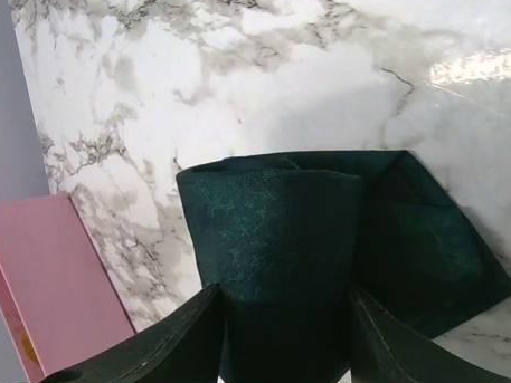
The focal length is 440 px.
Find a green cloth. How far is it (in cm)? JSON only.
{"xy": [290, 227], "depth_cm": 12.1}
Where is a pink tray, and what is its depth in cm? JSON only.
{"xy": [60, 307], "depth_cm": 34.2}
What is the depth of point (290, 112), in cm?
18.6
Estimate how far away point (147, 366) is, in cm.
8.1
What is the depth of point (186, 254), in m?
0.28
